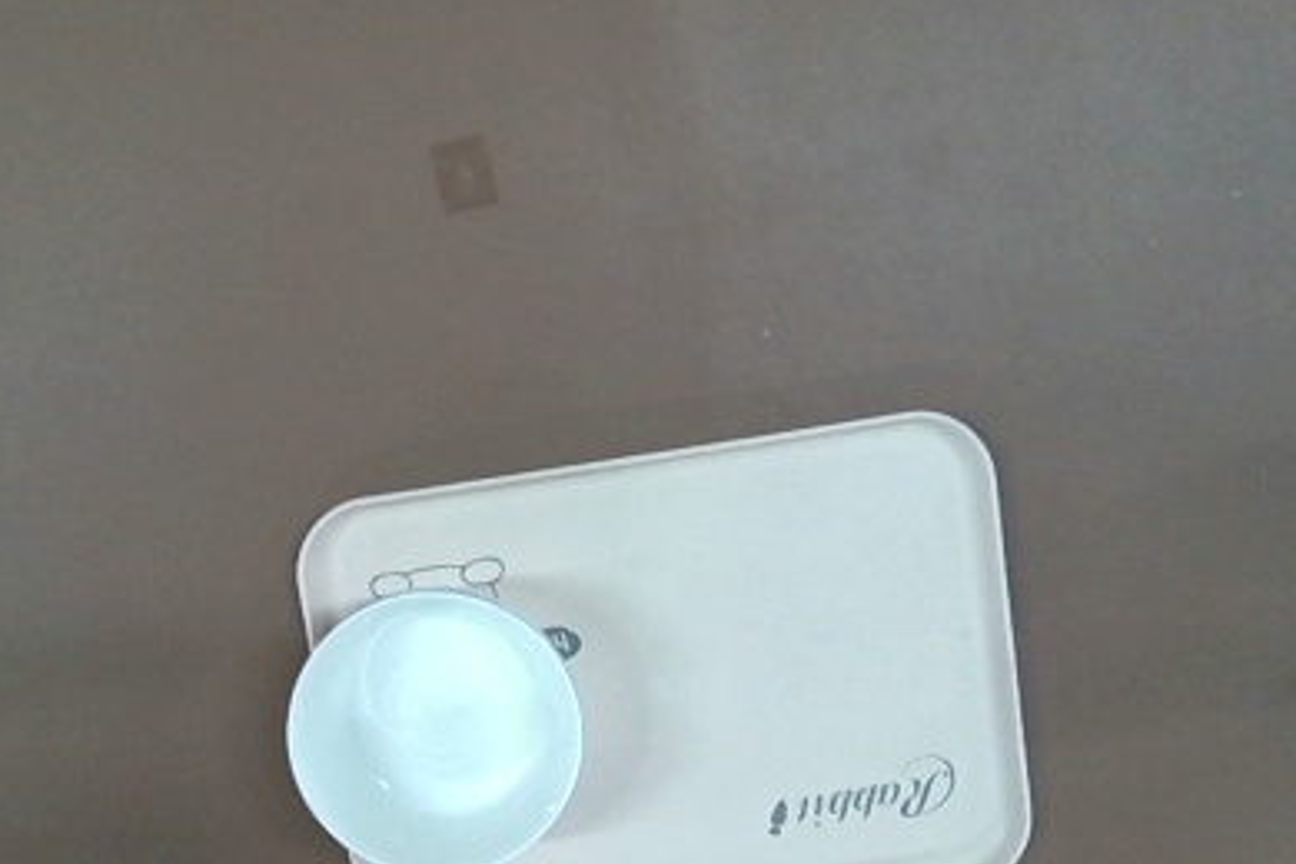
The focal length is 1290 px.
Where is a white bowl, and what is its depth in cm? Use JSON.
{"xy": [433, 709], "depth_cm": 56.0}
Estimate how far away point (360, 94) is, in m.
0.540
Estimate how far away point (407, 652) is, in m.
0.553
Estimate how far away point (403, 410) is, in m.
0.558
